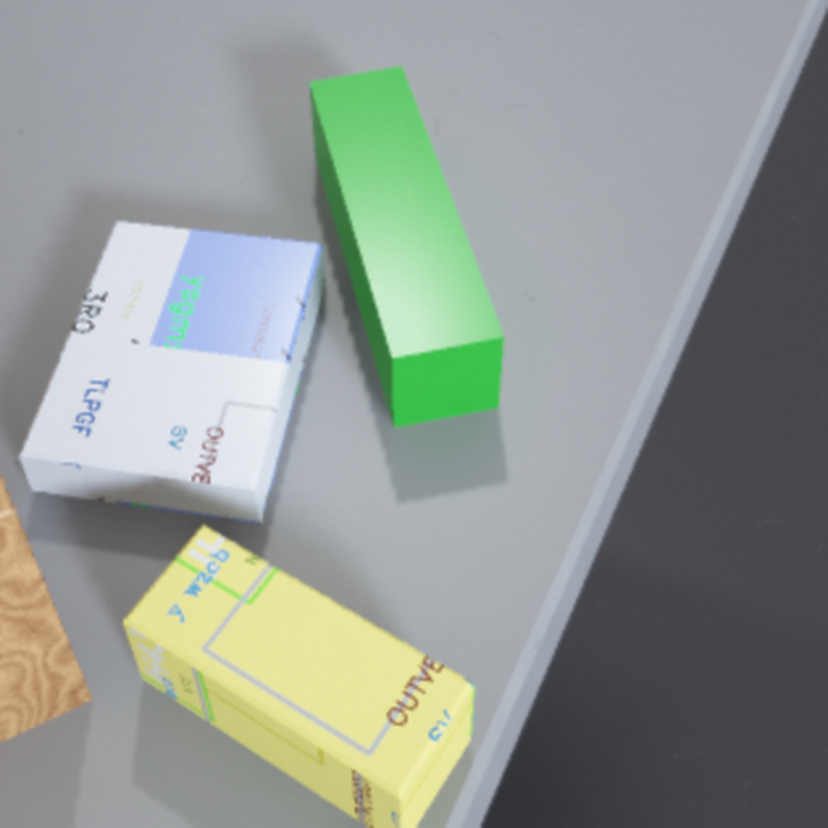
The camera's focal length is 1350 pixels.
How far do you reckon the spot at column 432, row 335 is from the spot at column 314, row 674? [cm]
7 centimeters.

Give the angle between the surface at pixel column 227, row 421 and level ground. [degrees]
0°.

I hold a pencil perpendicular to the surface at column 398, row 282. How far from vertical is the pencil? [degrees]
0°.

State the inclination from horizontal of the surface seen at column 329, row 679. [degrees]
0°.

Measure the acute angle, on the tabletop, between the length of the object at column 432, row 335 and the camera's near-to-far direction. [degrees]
14°.

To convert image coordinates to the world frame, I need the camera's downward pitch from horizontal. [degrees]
54°.

